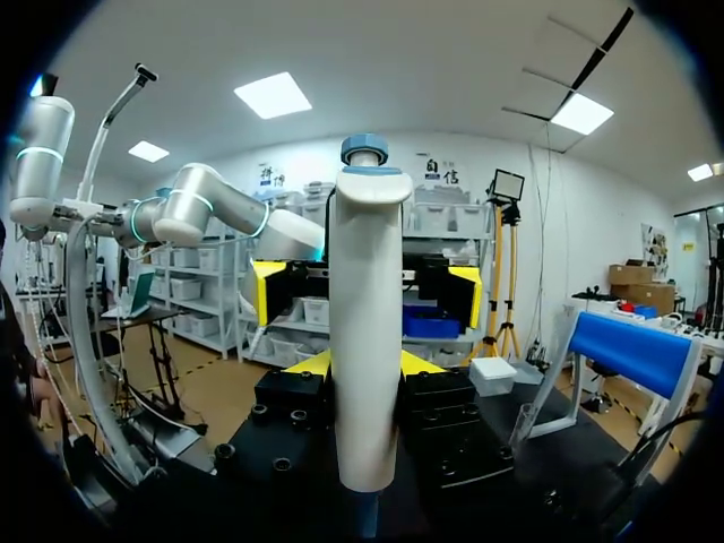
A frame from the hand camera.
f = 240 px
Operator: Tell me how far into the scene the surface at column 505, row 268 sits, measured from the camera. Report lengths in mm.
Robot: 2164 millimeters
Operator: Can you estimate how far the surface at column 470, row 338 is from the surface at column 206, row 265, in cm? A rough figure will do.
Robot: 268 centimeters
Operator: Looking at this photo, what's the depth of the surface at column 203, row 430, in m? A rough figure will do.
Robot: 0.94 meters
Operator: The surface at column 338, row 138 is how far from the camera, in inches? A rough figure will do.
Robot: 100 inches
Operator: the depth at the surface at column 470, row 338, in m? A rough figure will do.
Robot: 1.73 meters
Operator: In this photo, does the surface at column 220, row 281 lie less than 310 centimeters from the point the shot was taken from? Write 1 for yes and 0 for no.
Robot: 1
